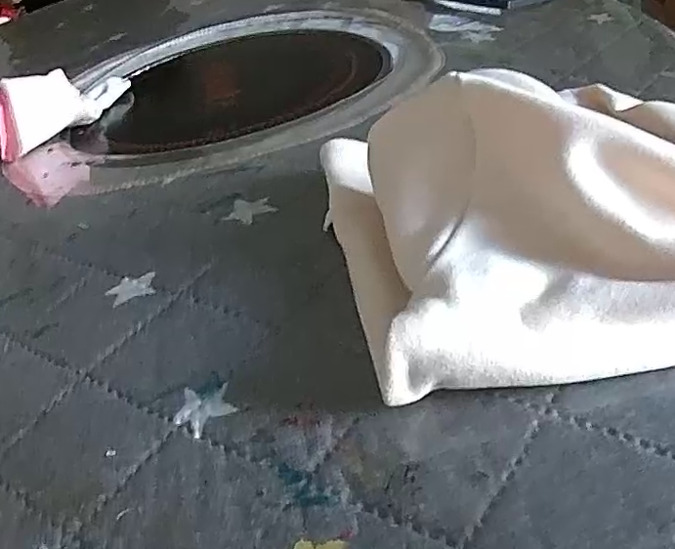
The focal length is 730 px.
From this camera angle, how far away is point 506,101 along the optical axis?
259 mm

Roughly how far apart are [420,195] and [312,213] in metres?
0.08

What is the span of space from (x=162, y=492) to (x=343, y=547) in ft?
0.21

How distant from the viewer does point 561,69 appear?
452mm

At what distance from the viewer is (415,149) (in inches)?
11.10

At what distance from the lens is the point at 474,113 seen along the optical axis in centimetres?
26.8

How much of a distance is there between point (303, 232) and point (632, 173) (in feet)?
0.47

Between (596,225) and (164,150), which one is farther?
(164,150)

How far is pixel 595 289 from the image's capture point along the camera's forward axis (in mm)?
225

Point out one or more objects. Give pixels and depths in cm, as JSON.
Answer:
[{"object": "pink cuff", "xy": [31, 121], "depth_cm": 46.9}, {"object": "dark round inset", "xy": [251, 87], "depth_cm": 50.0}]

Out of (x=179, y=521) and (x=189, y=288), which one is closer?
(x=179, y=521)

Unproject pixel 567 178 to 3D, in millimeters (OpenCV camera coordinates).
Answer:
(77, -35, 240)

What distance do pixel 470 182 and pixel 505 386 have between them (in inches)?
3.11

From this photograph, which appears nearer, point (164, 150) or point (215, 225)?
point (215, 225)

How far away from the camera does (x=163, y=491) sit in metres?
0.22

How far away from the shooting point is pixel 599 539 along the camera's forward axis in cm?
17.8

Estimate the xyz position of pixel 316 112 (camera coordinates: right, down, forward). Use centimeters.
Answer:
(-1.5, -9.9, 43.9)

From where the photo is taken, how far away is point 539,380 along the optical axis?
0.22m
